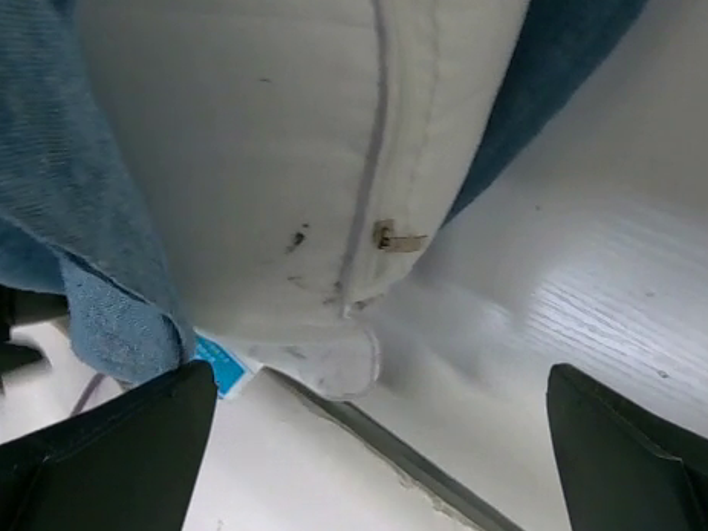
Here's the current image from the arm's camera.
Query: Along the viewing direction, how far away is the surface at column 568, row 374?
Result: 5.2 inches, roughly.
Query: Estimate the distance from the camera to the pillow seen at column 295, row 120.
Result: Looks like 5.5 inches.
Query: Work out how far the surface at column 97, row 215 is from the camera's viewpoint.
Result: I'd say 4.6 inches.
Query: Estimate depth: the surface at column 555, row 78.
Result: That's 8.2 inches.
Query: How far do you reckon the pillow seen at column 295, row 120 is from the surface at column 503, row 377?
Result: About 6.2 inches apart.
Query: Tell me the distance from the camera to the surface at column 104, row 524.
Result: I'd estimate 3.8 inches.
